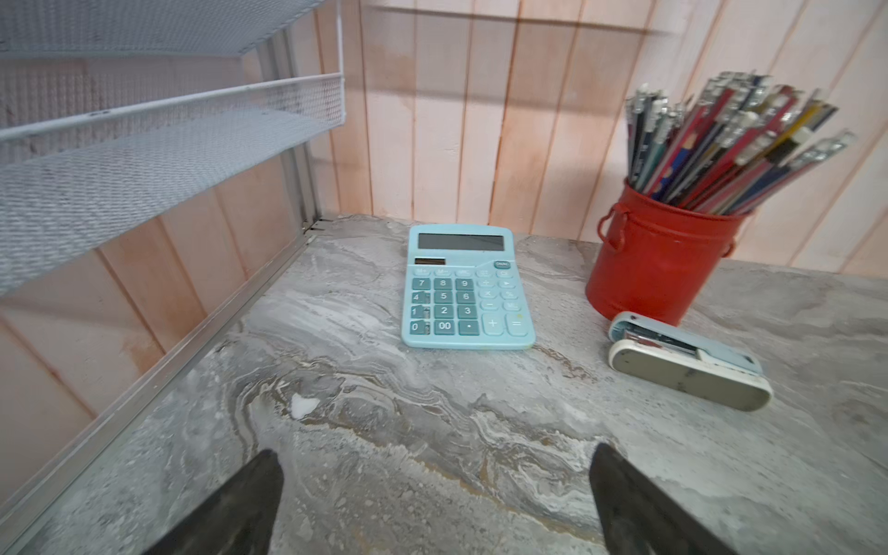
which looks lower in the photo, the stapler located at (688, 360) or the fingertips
the fingertips

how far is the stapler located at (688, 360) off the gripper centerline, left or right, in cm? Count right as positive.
18.7

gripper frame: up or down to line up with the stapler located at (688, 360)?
down

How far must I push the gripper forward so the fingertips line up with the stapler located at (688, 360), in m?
0.119

